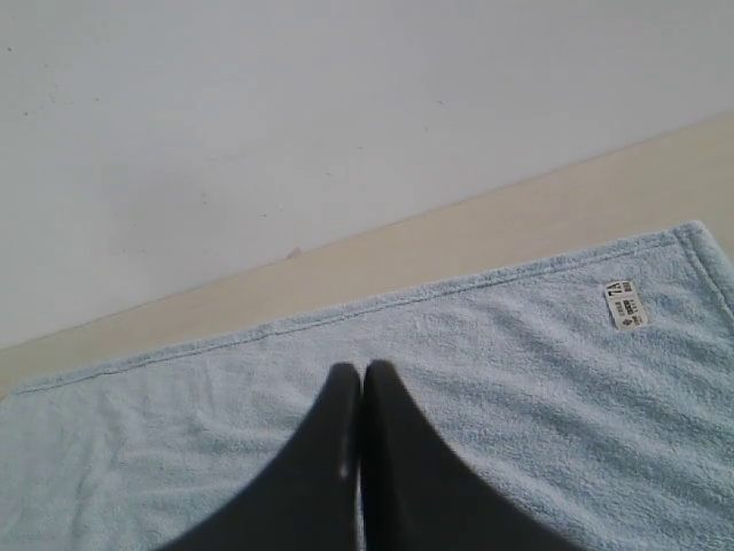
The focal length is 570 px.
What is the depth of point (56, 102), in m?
0.659
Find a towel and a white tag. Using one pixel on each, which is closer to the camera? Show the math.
Towel: pixel (575, 375), depth ≈ 37.9 cm
White tag: pixel (623, 301), depth ≈ 42.0 cm
Comparison: 37.9 < 42.0
Closer to the camera: towel
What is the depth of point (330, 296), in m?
0.604
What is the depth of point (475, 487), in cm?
7.6
